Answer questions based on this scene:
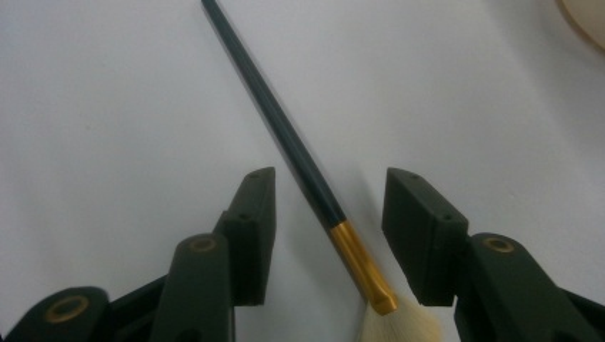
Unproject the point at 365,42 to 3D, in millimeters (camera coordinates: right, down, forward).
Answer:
(27, -54, 130)

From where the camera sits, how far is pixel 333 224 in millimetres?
115

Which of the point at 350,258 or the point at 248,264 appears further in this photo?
the point at 350,258

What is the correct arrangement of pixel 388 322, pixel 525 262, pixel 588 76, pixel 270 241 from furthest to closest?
pixel 588 76
pixel 388 322
pixel 270 241
pixel 525 262

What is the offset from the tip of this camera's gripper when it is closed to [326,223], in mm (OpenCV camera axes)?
(0, 13, 5)

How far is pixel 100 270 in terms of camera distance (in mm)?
115

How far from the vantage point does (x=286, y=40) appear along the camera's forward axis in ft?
0.425

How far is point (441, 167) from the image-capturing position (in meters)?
0.123

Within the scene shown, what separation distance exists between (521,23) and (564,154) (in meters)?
0.059

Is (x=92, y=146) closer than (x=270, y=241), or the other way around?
(x=270, y=241)

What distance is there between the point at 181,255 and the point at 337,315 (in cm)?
7.4

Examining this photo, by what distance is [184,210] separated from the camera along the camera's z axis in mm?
119

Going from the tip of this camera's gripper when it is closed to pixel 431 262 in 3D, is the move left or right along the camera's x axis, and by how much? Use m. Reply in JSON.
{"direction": "right", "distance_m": 0.021}

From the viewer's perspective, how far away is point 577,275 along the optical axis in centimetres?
11.8

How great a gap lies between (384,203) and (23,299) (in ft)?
0.441

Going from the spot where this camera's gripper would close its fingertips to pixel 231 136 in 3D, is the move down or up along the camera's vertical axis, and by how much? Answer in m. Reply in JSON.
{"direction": "up", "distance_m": 0.020}

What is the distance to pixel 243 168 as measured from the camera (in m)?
0.122

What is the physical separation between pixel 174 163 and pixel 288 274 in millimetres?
62

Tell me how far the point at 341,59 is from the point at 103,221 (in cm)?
11.4

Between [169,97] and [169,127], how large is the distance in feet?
0.041

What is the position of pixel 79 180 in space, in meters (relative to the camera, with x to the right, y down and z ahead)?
(-0.087, 0.004, 0.120)

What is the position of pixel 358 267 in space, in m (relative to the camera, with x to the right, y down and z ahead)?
(0.020, 0.035, 0.112)

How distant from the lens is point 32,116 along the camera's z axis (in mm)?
123

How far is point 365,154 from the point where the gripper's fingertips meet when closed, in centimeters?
2.4

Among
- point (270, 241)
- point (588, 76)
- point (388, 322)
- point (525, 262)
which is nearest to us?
point (525, 262)

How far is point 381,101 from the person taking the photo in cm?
12.7

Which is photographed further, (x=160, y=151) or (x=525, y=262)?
(x=160, y=151)
